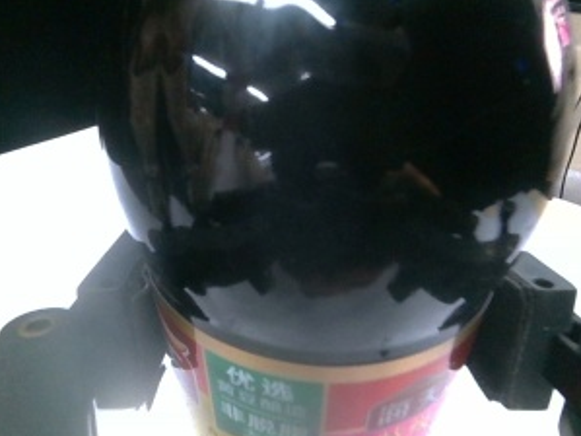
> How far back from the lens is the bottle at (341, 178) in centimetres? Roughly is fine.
Approx. 4 centimetres
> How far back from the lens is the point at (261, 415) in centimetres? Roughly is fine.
Approx. 6 centimetres
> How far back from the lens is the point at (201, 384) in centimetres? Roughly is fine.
Approx. 7 centimetres
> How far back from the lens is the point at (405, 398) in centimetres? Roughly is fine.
Approx. 7 centimetres
